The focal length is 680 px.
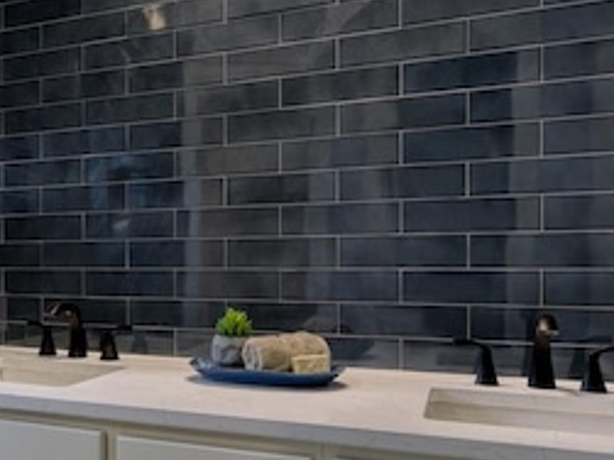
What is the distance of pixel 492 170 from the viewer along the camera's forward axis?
1.75m

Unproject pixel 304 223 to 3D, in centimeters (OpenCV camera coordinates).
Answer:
(-2, -1, 185)

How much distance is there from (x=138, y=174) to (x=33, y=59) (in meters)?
0.53

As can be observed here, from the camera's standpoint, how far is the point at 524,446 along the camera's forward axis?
1.12 meters

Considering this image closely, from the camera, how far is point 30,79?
2022 mm

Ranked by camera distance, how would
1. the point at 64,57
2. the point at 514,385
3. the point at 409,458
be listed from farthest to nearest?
the point at 64,57
the point at 514,385
the point at 409,458

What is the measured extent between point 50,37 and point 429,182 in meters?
1.20

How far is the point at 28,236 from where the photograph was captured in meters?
2.01

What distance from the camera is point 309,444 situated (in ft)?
3.95

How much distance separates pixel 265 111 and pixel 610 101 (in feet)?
2.55

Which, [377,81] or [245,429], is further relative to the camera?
[377,81]

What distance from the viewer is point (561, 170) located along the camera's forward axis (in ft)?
5.66

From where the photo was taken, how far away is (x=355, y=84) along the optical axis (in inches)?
72.0

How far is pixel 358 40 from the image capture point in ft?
6.00

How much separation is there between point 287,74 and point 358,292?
0.60 meters

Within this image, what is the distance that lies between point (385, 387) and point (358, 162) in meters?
0.57

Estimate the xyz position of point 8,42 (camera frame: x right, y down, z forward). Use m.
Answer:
(-0.96, -0.61, 2.04)

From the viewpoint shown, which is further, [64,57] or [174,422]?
[64,57]

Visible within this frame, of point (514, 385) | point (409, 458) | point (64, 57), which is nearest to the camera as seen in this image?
point (409, 458)

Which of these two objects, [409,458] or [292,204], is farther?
[292,204]

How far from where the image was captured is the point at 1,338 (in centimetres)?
201

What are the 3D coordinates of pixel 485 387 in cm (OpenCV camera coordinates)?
(37, 35, 161)

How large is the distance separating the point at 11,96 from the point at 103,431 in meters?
1.25
